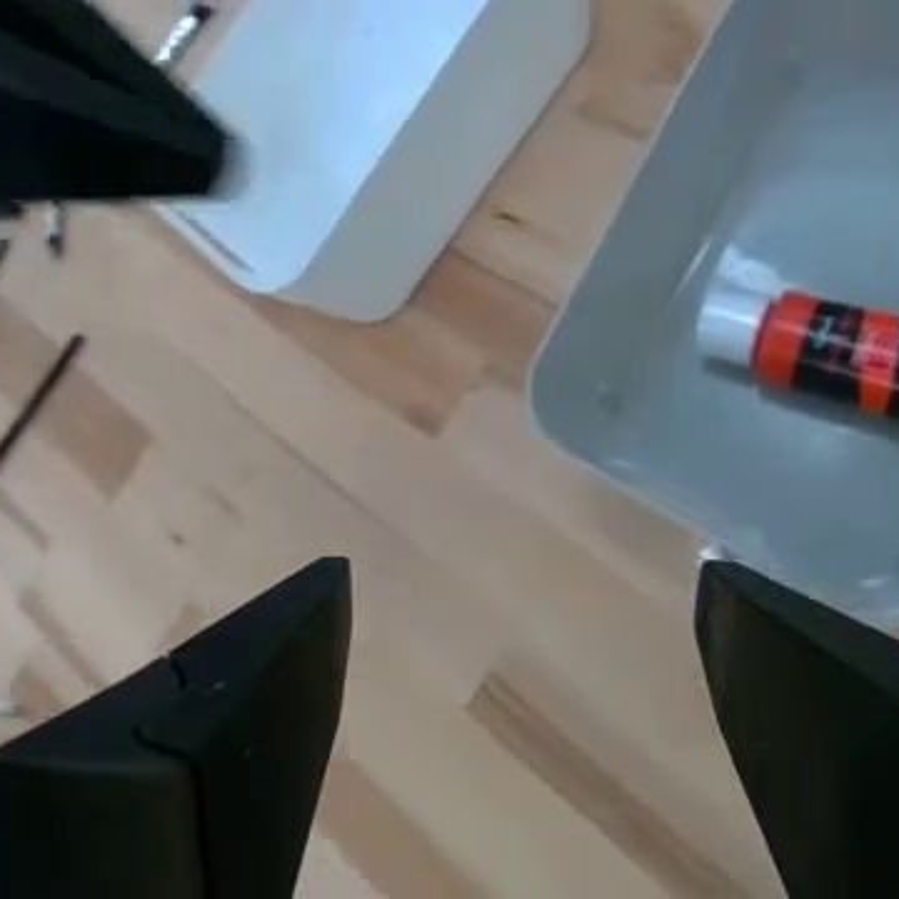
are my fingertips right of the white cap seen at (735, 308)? No.
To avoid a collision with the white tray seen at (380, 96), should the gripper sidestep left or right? Right.
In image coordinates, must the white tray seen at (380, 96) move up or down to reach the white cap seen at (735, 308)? Down.
